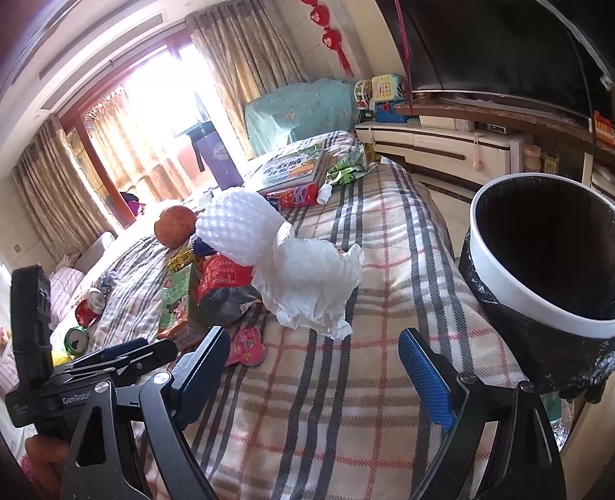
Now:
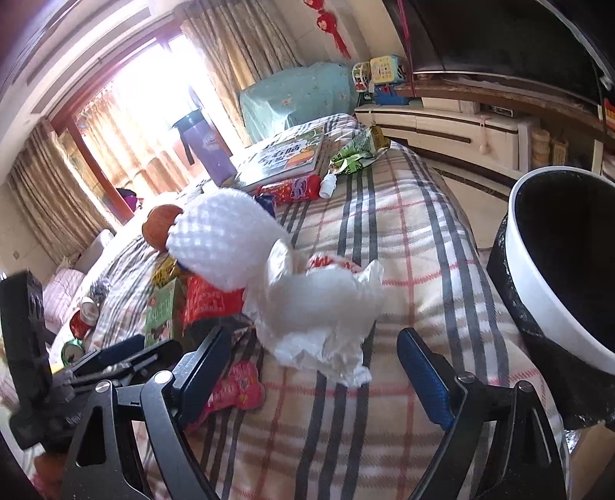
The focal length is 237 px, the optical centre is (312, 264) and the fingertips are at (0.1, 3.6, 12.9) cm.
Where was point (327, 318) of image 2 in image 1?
[317, 285]
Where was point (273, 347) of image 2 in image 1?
[275, 310]
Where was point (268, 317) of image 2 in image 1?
[272, 286]
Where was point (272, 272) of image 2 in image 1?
[277, 250]
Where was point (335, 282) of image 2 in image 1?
[326, 255]
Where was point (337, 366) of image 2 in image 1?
[326, 323]
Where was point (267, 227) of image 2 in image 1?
[275, 218]
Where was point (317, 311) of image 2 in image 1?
[310, 281]
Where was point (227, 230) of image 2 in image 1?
[245, 217]
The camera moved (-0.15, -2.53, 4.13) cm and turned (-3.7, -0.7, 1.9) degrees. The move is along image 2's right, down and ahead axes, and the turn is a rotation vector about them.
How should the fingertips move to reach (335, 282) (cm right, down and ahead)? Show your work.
Same point in image 1: (326, 255)
Lens distortion: small
With the camera's turn undone = (326, 255) rotated by (3.7, 0.7, -1.9) degrees = (328, 239)
Disparity in y = 239 - 282 = -43 px
Pixels from centre = 239 - 264 = -25 px
Depth = (focal length · move down - pixels from centre · move ahead) / disparity = (237 · (-2.53) - (-25) · 4.13) / (-43) = (-599.61 - (-103.25)) / (-43) = -496.36 / (-43) = 11.5 cm
Right of the camera = (x - centre x) · depth / focal length = (335 - 312) · 11.5 / 237 = 1.1 cm
Down from the camera = (y - centre y) · depth / focal length = (282 - 264) · 11.5 / 237 = 0.9 cm
Offset = (right, down, depth) - fingertips = (1.1, 0.9, 11.5) - (0.1, 3.6, 12.9) = (1.0, -2.7, -1.4) cm
Would closing now pinch that exact spot? no
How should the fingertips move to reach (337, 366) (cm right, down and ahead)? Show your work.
Same point in image 1: (326, 323)
Lens distortion: too large to triangulate
Depth ≈ 11.7 cm
Right of the camera ≈ 1.3 cm
Down from the camera ≈ 5.4 cm
Offset = (right, down, depth) - fingertips = (1.3, 5.4, 11.7) - (0.1, 3.6, 12.9) = (1.2, 1.8, -1.2) cm
Would closing now pinch that exact spot? maybe
